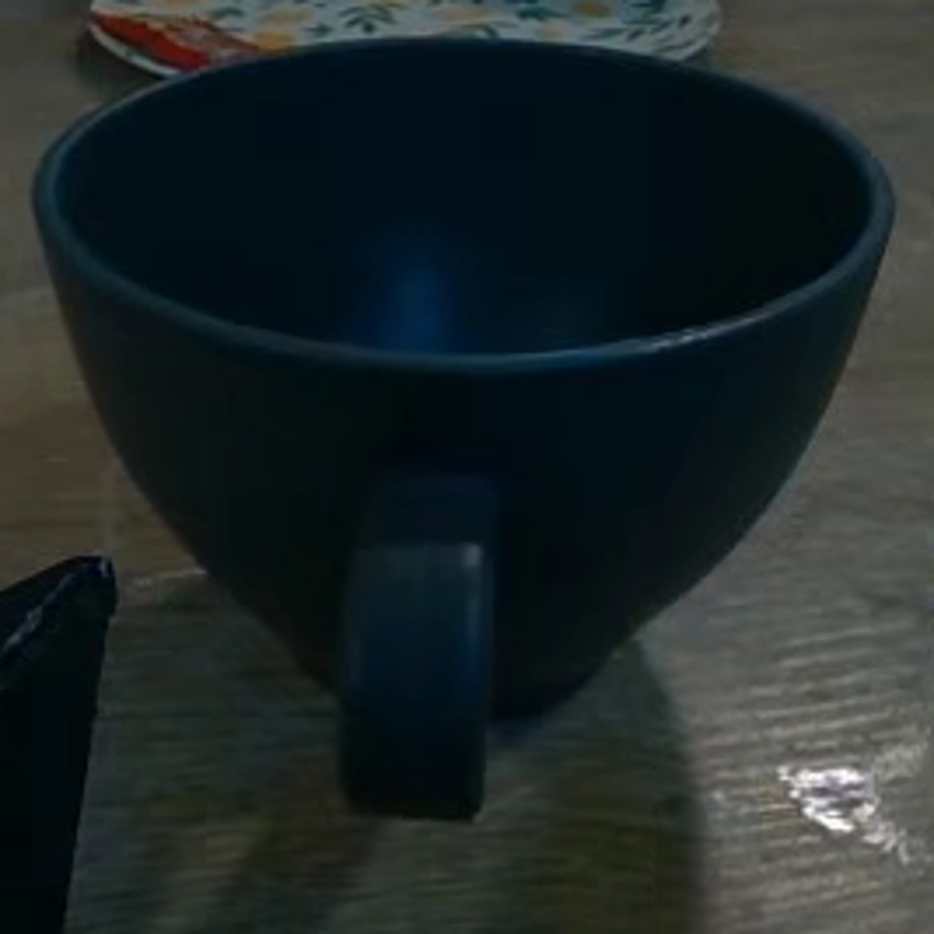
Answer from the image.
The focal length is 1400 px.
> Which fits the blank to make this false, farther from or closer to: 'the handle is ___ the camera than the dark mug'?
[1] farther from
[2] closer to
1
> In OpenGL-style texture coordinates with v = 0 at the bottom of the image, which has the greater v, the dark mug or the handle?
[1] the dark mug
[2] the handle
1
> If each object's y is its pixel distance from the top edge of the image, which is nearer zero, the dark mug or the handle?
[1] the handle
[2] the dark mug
2
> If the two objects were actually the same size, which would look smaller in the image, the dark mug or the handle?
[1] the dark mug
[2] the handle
1
